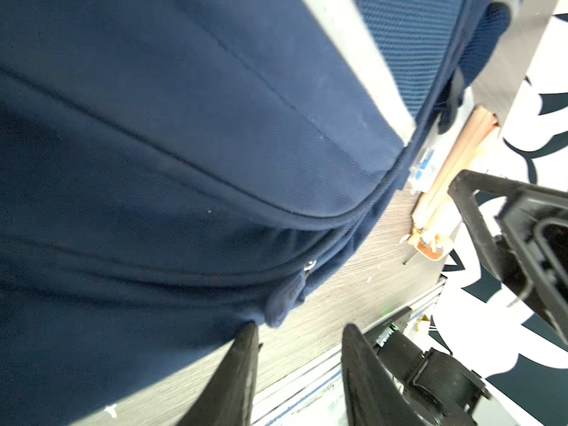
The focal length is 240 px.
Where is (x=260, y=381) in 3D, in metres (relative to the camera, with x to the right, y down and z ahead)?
(-0.024, 0.166, 0.259)

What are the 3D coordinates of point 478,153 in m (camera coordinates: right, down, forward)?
(0.297, -0.085, 0.344)

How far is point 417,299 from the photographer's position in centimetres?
52.2

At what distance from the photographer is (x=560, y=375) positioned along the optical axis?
46.8 centimetres

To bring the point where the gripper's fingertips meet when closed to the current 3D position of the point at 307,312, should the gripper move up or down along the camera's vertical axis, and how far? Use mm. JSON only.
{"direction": "down", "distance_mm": 55}

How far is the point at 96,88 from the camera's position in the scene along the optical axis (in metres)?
0.05

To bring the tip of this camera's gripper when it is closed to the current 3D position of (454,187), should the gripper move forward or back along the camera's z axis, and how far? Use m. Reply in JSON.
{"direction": "forward", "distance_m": 0.046}

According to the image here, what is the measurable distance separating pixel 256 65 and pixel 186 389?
0.23 meters

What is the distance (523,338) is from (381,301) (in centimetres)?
41.2

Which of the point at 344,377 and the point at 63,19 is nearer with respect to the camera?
the point at 63,19

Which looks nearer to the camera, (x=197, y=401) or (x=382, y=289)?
(x=197, y=401)

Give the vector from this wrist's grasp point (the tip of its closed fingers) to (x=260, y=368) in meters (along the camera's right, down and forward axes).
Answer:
(-0.028, 0.100, 0.154)

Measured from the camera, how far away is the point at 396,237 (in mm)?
334

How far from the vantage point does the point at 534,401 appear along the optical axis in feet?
1.65

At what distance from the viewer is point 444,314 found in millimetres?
633

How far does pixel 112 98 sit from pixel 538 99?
2.474 feet

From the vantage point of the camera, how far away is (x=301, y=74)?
2.30 inches

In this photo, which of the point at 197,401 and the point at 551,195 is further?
the point at 551,195

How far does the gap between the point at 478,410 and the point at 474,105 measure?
1.278ft

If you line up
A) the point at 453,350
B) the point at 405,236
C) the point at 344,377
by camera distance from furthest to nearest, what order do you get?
the point at 453,350, the point at 405,236, the point at 344,377

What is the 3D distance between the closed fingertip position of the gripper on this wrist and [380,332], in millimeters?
392

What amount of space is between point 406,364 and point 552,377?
15.41 inches

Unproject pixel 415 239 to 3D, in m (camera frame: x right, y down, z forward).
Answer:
(0.203, 0.038, 0.358)

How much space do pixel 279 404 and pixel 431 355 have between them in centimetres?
24.1

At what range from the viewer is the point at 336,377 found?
376mm

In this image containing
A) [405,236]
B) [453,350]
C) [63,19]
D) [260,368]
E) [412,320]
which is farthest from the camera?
[453,350]

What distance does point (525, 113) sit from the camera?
49.2 centimetres
